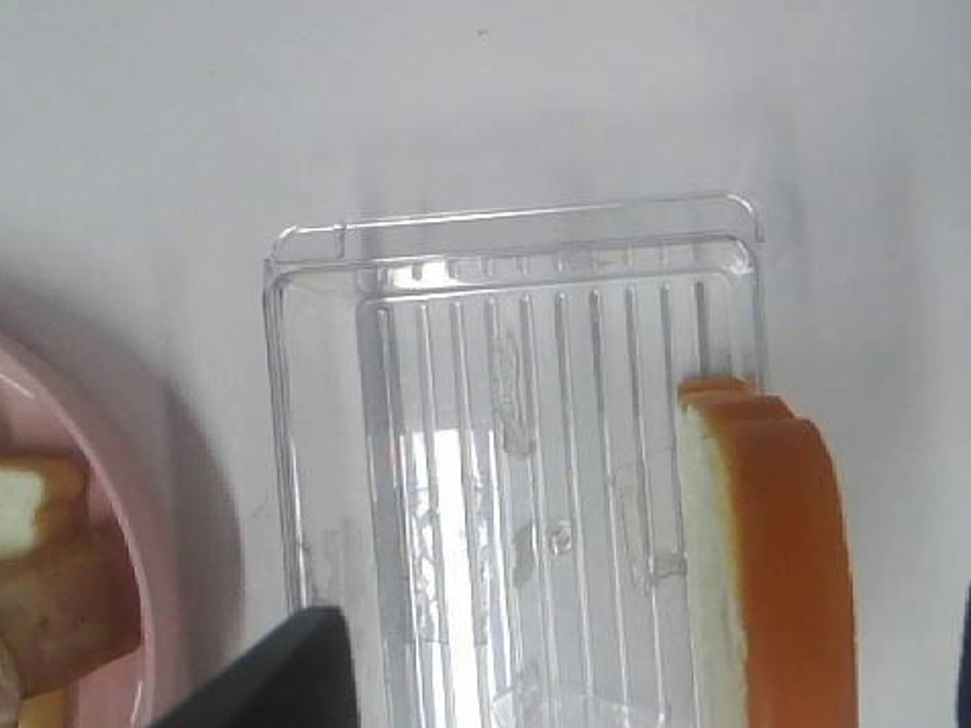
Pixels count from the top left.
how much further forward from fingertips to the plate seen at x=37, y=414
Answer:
The fingertips would come level with the plate seen at x=37, y=414 after a forward move of 19.8 centimeters.
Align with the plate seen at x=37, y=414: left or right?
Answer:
To bring the tool in line with the plate seen at x=37, y=414, nudge it left.
